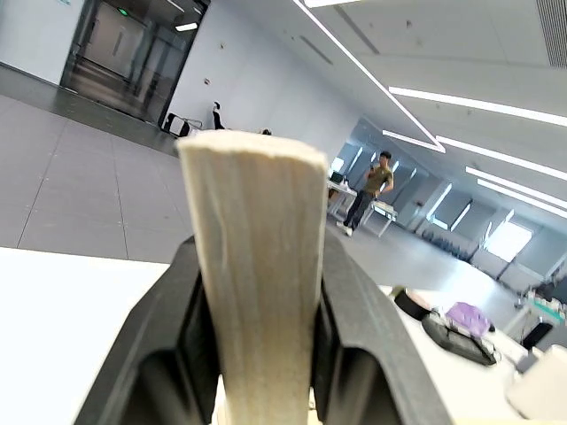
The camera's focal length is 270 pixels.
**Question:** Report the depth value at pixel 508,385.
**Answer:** 66.8cm

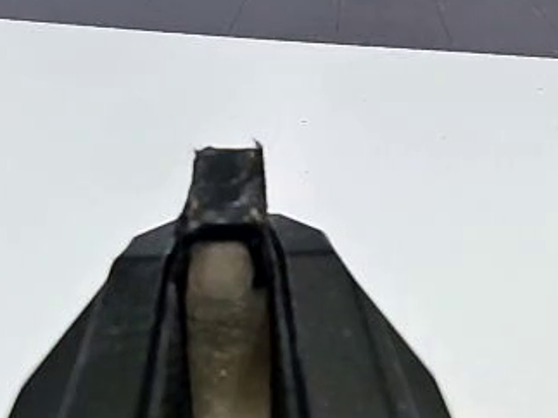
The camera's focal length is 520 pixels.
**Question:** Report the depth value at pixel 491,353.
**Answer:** 22.2cm

